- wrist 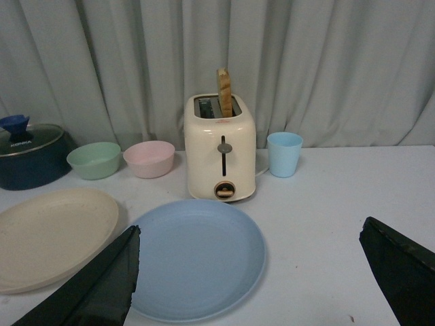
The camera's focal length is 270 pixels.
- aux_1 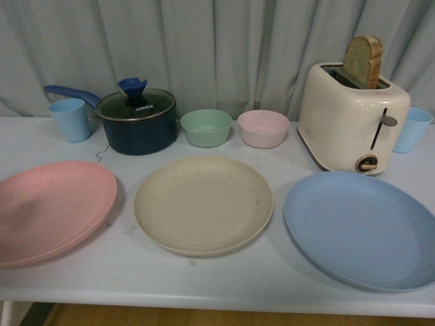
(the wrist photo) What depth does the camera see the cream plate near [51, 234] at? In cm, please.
It's roughly 47.2 cm from the lens.
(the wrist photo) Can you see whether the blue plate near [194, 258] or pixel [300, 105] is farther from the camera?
My answer is pixel [300, 105].
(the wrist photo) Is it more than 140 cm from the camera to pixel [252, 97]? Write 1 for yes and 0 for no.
0
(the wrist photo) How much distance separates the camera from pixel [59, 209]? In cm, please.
Approximately 53.3 cm.
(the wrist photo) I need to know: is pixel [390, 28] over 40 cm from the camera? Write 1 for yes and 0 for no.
1
